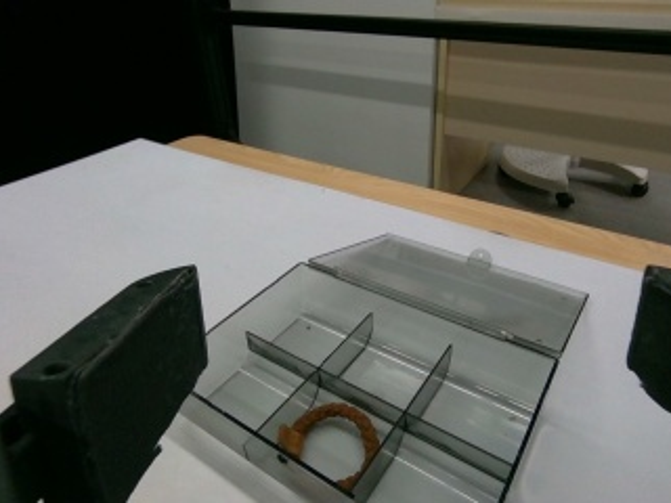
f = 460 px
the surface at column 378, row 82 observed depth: 155.8 cm.
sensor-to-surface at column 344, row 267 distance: 38.9 cm.
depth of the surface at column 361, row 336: 30.3 cm.
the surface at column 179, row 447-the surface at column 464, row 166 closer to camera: The surface at column 179, row 447.
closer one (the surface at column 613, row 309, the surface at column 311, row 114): The surface at column 613, row 309.
